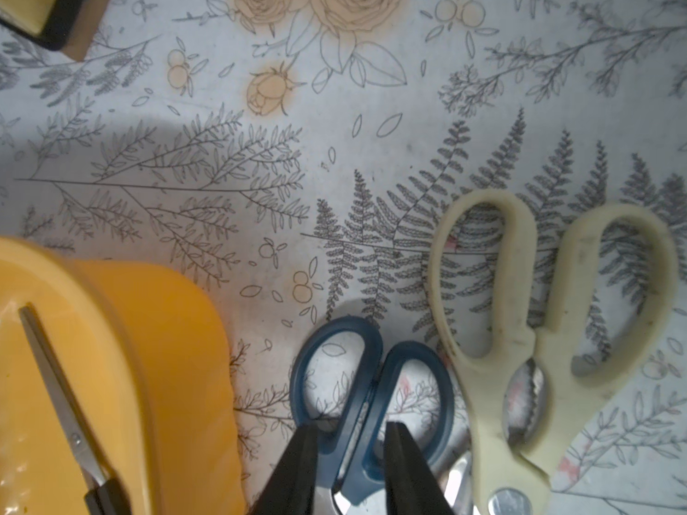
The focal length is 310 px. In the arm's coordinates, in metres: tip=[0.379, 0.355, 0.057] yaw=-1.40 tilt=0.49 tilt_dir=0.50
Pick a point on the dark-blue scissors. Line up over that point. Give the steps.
Dark-blue scissors: pixel (375, 365)
Going straight down, the gripper lands at: (365, 396)
Offset right in the picture ~ 0.004 m
Offset up in the picture ~ 0.011 m
Picture right, in the arm's axes = (cos(yaw), sin(yaw)) = (cos(-1.40), sin(-1.40)) = (0.170, -0.985)
Picture up, in the arm's axes = (-sin(yaw), cos(yaw)) = (0.985, 0.170)
Move = offset right * picture right + offset up * picture up = 0.004 * (0.170, -0.985) + 0.011 * (0.985, 0.170) = (0.012, -0.002) m
New position = tip + move = (0.379, 0.355) + (0.012, -0.002) = (0.391, 0.353) m
Distance to move = sqrt(0.012**2 + (-0.002)**2) = 0.012 m
Already lined up (within 0.02 m)? 0.012 < 0.02, so yes
